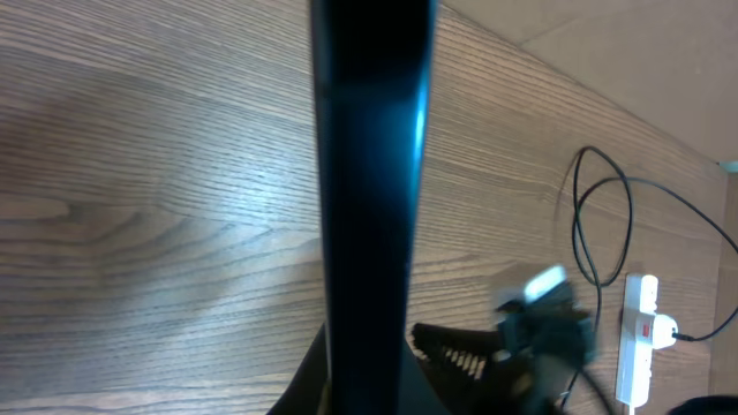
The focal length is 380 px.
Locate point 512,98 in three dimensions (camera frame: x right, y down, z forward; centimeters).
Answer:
(17.1, -13.2, 45.0)

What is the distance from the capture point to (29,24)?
0.225 m

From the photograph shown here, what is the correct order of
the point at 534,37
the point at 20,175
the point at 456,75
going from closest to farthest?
the point at 20,175 < the point at 456,75 < the point at 534,37

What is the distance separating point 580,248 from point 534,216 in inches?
4.61

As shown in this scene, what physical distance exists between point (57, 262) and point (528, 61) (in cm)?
50.7

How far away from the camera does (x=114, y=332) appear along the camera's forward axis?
25.0 centimetres

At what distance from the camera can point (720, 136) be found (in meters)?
0.651

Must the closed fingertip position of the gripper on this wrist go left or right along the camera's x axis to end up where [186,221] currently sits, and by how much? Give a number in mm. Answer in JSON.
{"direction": "left", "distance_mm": 132}

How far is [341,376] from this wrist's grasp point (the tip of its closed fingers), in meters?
0.037

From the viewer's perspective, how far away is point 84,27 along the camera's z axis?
238 millimetres

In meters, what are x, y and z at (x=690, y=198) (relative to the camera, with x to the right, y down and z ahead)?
(0.626, -0.018, 0.726)

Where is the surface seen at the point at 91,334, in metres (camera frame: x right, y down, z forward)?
(-0.183, 0.083, 0.243)

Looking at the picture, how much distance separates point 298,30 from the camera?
0.311m

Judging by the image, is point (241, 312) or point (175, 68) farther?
point (241, 312)

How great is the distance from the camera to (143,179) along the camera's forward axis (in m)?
0.257

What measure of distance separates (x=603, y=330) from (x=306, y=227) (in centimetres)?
51.4

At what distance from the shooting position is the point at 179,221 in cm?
26.9

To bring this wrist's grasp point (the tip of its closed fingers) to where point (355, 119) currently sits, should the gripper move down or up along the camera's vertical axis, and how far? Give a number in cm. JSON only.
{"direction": "up", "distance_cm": 4.4}

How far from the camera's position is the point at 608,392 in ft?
1.918

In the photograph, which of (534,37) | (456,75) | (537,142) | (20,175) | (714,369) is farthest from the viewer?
(714,369)

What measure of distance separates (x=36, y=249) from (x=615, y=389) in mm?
750

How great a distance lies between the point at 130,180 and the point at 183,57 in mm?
95

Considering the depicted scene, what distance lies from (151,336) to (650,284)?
69.2cm

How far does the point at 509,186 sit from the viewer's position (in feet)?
1.477

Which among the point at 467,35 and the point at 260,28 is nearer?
the point at 260,28

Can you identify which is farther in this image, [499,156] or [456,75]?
[499,156]

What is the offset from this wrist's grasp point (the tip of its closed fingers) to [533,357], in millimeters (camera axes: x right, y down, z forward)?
(81, 40, 89)
